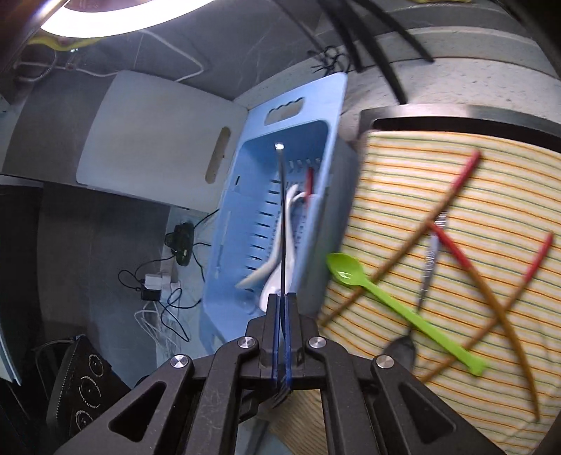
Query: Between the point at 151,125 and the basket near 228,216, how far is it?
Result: 11.9 inches
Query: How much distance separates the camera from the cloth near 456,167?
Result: 5.0 inches
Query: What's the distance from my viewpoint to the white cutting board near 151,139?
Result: 14.4 inches
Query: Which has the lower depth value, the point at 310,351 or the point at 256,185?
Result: the point at 310,351
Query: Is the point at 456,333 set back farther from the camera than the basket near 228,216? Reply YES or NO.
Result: NO
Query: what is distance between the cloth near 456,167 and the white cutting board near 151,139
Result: 20.3 inches
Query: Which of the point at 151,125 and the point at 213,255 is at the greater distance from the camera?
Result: the point at 151,125
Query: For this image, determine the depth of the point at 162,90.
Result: 13.4 inches
